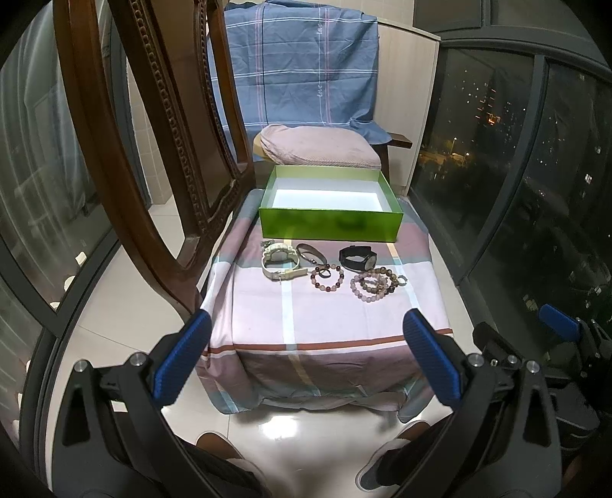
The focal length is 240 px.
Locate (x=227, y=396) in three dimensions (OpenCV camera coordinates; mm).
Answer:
(-148, 288, 355)

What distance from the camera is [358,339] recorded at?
309 mm

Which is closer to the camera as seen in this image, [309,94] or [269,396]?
[269,396]

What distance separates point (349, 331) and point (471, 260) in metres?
0.838

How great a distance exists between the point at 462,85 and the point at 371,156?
0.806 meters

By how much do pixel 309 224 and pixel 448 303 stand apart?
79.8 cm

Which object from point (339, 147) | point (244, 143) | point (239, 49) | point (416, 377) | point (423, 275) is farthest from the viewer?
point (239, 49)

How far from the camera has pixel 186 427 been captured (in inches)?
18.23

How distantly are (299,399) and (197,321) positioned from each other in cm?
48.6

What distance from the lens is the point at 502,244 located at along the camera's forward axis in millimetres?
665

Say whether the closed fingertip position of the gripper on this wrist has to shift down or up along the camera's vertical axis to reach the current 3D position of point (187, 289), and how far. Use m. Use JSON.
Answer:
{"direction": "down", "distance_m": 0.025}

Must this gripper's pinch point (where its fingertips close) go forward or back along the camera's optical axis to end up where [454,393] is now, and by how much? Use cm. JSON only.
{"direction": "back", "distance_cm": 7.5}

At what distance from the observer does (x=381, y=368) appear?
311 millimetres

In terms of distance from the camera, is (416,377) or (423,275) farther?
(423,275)

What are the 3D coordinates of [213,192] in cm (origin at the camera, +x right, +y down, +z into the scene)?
(-15.6, -8.5, 37.1)

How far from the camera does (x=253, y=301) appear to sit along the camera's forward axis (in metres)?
0.356

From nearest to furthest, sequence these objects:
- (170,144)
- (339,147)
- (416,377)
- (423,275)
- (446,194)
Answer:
(170,144) < (416,377) < (423,275) < (339,147) < (446,194)

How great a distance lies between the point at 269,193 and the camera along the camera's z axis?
1.682 feet

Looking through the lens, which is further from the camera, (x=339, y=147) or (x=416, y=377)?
(x=339, y=147)

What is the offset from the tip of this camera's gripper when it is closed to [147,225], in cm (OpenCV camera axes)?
(-16.5, -5.3, 7.4)

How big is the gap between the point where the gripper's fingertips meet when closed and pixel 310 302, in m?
0.234

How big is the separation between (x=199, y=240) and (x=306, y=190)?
0.365 meters

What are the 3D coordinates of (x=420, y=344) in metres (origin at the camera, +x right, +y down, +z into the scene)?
(0.052, 0.046, 0.090)

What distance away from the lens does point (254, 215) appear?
19.54 inches

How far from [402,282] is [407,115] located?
118.0 cm

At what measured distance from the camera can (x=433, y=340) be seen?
0.265ft

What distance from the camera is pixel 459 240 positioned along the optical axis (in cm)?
97.3
